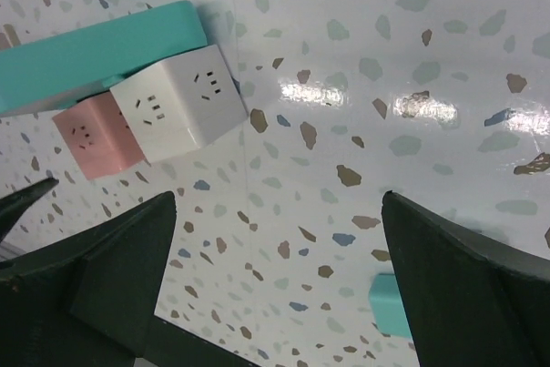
How far forward, along the gripper's axis, is the white cube plug from the tips of the jaws? No need to be exact. Tell me briefly. Answer: About 82 mm along the axis.
How far left or right should I steer the arm to line up with the white cube plug? No need to be exact. Tell me briefly. Answer: Looks like 61 mm left.
